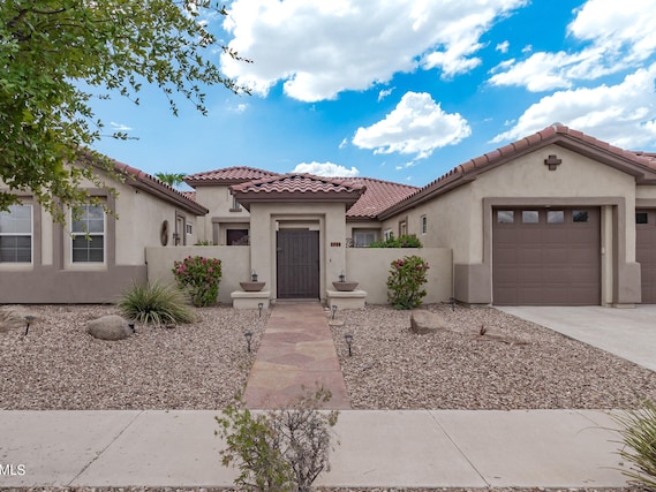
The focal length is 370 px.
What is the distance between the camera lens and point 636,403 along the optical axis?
4289mm

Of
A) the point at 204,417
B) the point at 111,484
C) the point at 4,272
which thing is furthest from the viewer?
the point at 4,272

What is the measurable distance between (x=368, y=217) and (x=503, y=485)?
17.0 meters

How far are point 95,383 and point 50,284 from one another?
24.7 feet

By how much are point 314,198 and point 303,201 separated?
0.32 m

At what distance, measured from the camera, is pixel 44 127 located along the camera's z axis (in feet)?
10.3

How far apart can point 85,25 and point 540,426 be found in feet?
17.9

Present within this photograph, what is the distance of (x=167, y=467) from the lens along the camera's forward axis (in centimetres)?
292

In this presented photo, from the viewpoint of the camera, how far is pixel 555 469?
120 inches

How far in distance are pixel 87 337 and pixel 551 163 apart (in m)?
11.9

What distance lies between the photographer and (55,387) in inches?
176

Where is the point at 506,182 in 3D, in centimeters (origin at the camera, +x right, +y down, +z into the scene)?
(499, -178, 1056)

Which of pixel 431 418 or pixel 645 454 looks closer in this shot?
pixel 645 454

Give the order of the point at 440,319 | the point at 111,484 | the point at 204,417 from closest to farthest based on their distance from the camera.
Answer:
the point at 111,484 < the point at 204,417 < the point at 440,319

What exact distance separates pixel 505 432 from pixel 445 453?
80 cm

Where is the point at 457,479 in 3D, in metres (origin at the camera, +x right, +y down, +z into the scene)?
(0.98, 1.79, 2.87)

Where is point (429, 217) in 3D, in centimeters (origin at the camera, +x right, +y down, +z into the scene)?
(367, -105, 1358)

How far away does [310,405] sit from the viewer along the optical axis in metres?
2.72

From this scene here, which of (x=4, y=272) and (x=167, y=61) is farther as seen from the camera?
(x=4, y=272)

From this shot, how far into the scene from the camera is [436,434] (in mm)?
3550

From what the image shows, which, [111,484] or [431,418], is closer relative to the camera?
[111,484]

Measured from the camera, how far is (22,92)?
257cm

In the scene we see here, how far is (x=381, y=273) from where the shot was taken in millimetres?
11513
